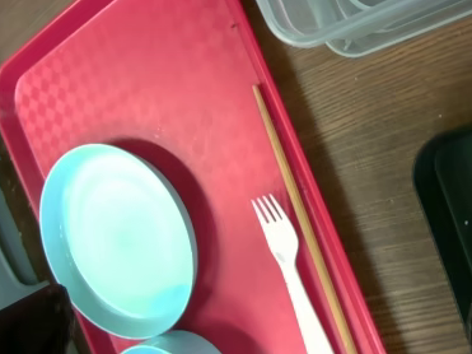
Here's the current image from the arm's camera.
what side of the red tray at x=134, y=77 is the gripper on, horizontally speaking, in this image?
right
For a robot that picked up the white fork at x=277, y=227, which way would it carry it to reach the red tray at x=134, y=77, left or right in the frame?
left
